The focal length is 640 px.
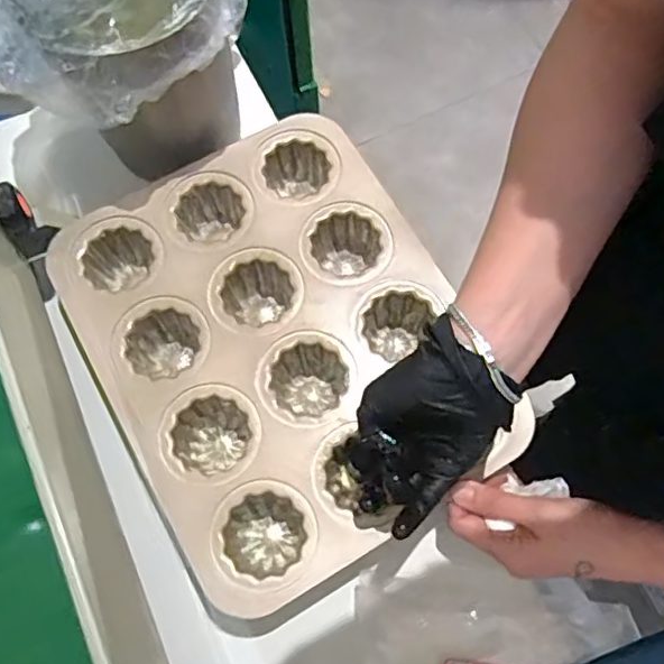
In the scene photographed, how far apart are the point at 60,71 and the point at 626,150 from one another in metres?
0.345

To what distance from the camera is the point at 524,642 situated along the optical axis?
1.428ft

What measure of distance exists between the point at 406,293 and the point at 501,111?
1133mm

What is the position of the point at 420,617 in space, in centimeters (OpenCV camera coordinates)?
(6.1, 19.7, 43.4)

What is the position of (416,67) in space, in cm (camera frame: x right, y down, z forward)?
(20.0, -61.7, 149.3)

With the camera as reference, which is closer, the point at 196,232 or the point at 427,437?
the point at 427,437

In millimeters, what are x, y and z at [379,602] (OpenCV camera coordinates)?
(34, 191, 446)

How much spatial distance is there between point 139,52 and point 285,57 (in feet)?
2.250

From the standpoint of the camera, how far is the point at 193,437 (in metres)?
0.489

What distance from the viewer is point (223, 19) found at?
16.97 inches

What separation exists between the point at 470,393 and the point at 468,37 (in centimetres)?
138.8

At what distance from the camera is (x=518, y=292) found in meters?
0.350

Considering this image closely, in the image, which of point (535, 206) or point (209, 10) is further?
point (209, 10)

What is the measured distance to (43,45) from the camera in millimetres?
409

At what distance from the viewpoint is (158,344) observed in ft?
1.675

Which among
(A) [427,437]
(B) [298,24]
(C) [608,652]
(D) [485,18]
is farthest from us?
(D) [485,18]

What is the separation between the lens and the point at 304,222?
19.58 inches

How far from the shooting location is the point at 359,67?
149.0 cm

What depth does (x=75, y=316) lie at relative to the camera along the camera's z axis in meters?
0.470

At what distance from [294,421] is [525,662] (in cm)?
23.3

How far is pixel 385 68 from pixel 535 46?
35.1 centimetres

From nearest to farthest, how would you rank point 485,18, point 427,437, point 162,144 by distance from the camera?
point 427,437 < point 162,144 < point 485,18

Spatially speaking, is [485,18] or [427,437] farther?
[485,18]
